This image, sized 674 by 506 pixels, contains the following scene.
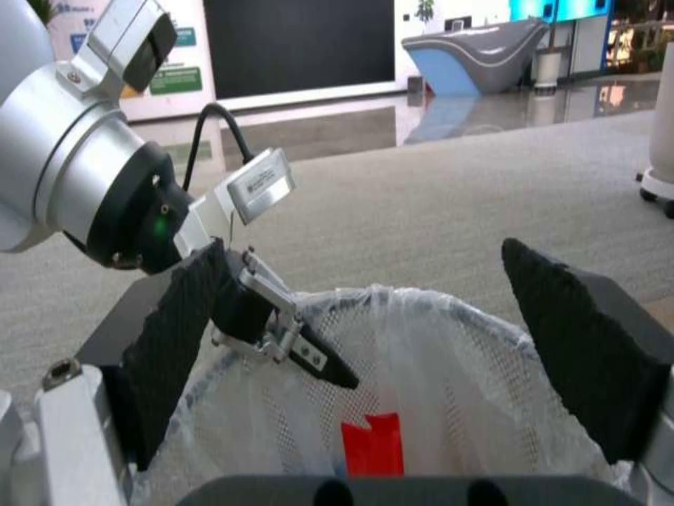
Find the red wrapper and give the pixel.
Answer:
[372, 443]

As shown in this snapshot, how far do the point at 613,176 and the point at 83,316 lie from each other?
2345 millimetres

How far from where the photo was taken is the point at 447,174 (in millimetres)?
1991

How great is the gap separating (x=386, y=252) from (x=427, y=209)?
1.403 feet

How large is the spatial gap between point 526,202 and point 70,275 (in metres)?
1.91

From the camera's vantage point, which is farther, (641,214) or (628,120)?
(628,120)

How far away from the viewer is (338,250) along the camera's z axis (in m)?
1.29

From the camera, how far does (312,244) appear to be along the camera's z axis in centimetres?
135.0

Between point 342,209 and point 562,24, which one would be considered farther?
point 562,24

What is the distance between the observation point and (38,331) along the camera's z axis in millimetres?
1002

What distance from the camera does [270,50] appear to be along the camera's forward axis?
16.979ft

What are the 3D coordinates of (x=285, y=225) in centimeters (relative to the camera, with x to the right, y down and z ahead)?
(-24.0, -9.3, 153.2)

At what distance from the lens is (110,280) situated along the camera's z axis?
4.003ft

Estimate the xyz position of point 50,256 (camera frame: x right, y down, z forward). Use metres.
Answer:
(-1.240, 0.010, 1.445)

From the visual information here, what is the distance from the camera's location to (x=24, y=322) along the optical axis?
1.04 meters

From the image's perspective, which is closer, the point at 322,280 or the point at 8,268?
the point at 322,280

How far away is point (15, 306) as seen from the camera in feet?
3.72

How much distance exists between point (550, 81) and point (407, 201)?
18.839 feet
